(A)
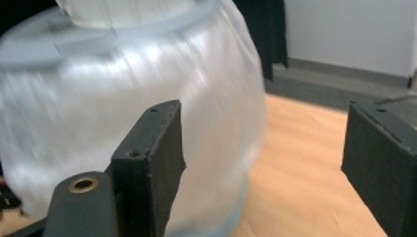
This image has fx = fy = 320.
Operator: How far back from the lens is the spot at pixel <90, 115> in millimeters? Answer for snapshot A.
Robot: 218 millimeters
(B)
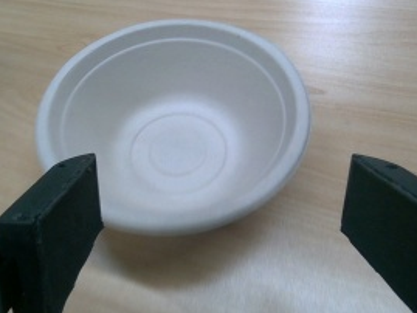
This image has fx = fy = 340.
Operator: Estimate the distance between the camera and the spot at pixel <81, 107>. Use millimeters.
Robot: 185 millimeters
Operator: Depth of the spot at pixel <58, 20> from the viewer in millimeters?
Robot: 276 millimeters
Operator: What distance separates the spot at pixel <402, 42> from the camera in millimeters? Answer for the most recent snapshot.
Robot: 252 millimeters
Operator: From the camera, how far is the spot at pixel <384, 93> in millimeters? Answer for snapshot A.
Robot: 1620 millimeters
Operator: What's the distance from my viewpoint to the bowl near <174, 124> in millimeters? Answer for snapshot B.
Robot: 208 millimeters
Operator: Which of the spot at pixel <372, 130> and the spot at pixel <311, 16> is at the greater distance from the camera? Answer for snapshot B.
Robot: the spot at pixel <311, 16>
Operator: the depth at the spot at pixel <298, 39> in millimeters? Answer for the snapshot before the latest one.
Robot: 1918 millimeters
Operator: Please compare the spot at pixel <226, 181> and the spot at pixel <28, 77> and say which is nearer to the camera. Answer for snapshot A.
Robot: the spot at pixel <28, 77>
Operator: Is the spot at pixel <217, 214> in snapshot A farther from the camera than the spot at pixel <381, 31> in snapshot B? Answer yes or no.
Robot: yes
